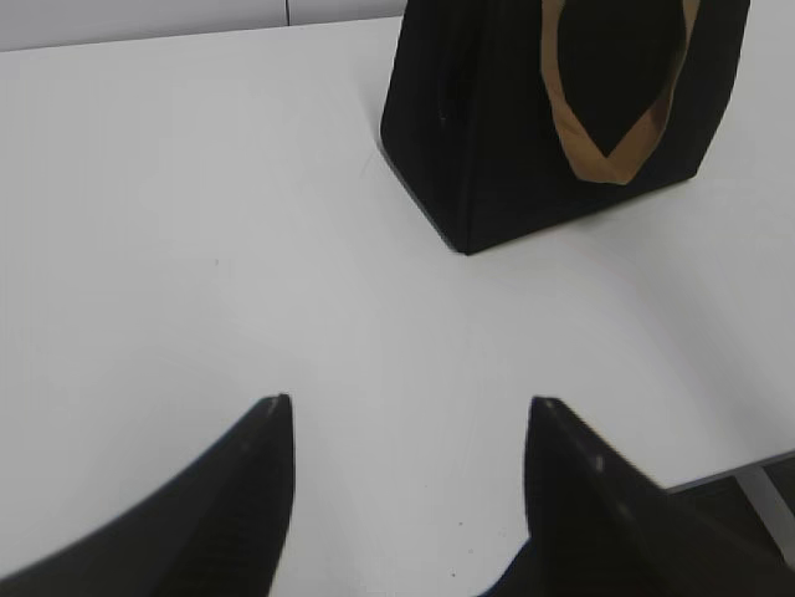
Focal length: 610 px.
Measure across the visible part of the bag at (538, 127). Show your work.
True size ~ 27.5 cm
Edge pixels: (380, 127), (717, 127)
Apparent size = 717 - 380 = 337 px
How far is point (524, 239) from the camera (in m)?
0.483
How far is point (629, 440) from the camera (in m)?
0.375
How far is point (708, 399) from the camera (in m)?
0.397
